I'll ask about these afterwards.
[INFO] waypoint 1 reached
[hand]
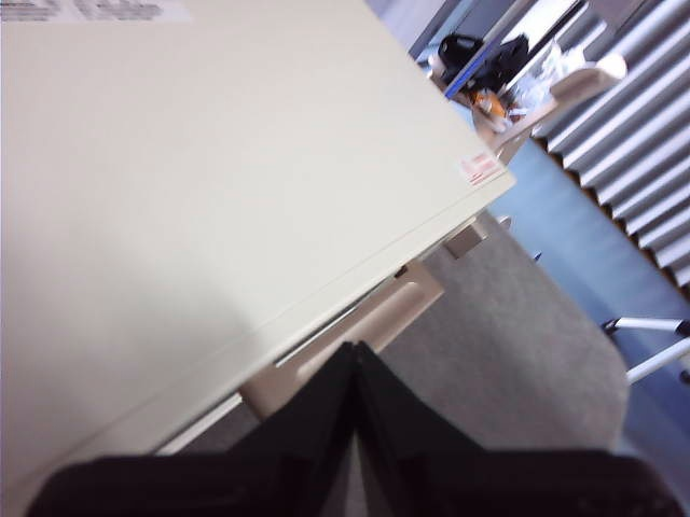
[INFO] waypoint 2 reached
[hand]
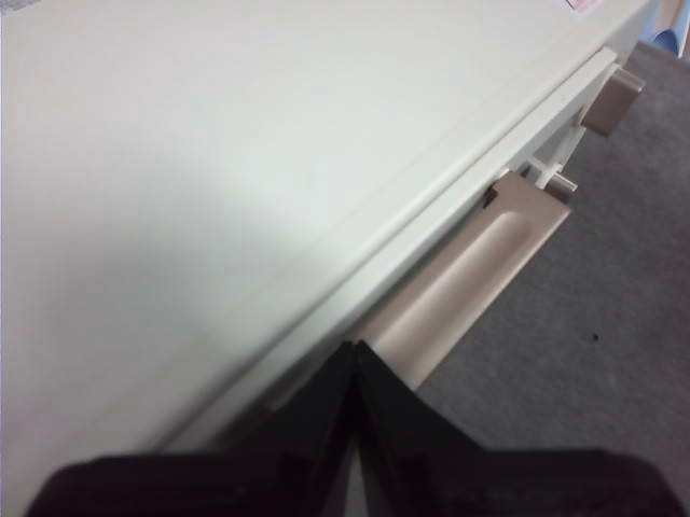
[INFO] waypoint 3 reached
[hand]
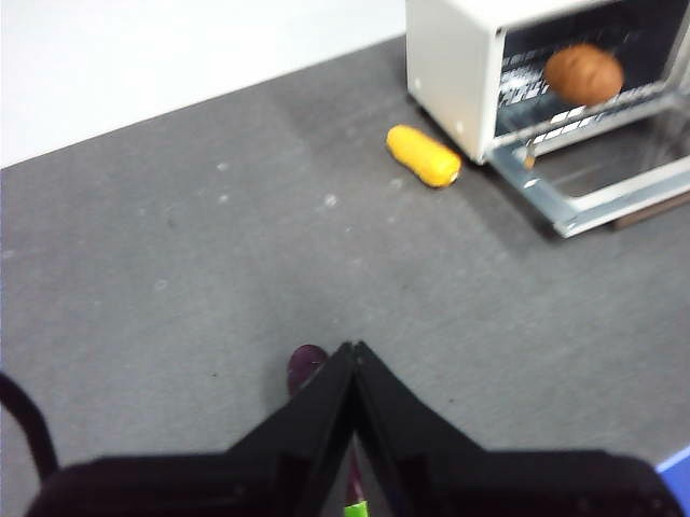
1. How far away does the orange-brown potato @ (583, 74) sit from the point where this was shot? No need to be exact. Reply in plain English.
Its depth is about 534 mm.
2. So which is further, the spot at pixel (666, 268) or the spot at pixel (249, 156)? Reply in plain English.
The spot at pixel (249, 156).
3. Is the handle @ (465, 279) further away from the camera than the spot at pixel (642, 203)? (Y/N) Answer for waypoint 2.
N.
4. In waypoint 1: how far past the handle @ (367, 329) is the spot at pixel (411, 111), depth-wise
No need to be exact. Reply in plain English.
That's about 113 mm.
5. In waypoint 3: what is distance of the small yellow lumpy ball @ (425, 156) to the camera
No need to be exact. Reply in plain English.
Roughly 613 mm.
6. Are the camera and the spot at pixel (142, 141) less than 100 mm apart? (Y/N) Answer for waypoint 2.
N.
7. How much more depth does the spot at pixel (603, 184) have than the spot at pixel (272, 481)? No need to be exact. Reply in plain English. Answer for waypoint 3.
It's 532 mm deeper.
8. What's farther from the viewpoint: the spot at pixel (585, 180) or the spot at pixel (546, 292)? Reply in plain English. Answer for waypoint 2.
That would be the spot at pixel (585, 180).
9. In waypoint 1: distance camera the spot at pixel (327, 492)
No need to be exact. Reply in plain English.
The depth is 87 mm.
